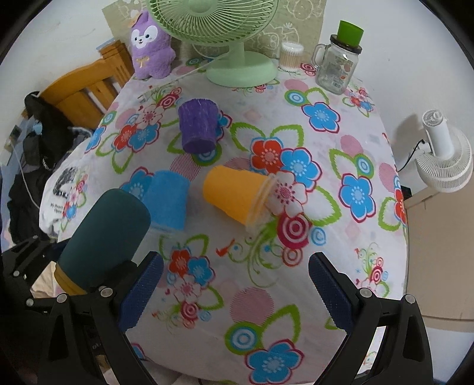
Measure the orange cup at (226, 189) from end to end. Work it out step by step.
Physical span ≈ 8.5 cm
Opposite edges: (203, 181), (267, 204)
Span in the image = sqrt((267 - 203)^2 + (204 - 181)^2) = 68 px
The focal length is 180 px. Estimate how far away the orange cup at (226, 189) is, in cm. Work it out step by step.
Distance from the camera = focal length * physical span / span in the image = 180 * 8.5 / 68 = 22.5 cm
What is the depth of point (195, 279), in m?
0.237
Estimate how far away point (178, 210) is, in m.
0.236
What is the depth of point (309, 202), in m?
0.262
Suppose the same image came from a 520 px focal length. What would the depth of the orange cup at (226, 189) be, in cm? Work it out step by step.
Distance from the camera = focal length * physical span / span in the image = 520 * 8.5 / 68 = 65.0 cm
